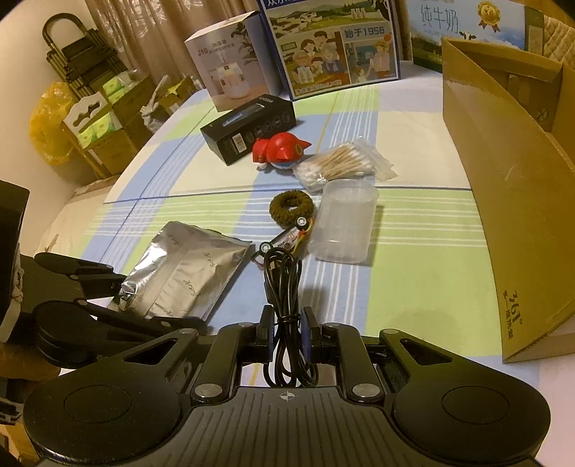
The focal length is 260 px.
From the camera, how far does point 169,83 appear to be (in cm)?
100.8

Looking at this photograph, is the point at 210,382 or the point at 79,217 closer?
the point at 210,382

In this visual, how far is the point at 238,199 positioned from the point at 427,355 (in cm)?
28.8

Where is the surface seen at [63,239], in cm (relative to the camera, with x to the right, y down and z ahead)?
(-115.1, -5.0, 103.0)

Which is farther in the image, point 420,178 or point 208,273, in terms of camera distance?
point 420,178

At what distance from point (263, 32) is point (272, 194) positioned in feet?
1.13

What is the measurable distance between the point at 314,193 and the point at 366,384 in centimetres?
25.1

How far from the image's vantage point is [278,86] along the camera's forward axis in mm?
470

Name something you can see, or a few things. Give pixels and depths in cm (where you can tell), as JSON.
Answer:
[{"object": "large open brown cardboard box", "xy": [510, 201], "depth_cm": 14.0}, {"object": "white humidifier carton", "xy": [230, 72], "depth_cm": 42.5}, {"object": "coiled black USB cable", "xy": [284, 287]}]

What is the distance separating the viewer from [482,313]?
0.541 ft

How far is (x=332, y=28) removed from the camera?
0.34m

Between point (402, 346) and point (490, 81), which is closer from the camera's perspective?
point (402, 346)

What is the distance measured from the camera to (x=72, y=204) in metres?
1.23

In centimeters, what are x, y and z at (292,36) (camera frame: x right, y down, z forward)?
(1.0, -35.4, 34.7)

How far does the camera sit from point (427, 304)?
0.19 m

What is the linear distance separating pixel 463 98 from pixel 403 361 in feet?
0.93

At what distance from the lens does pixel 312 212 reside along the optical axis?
26.5 cm

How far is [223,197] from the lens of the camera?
1.090 ft
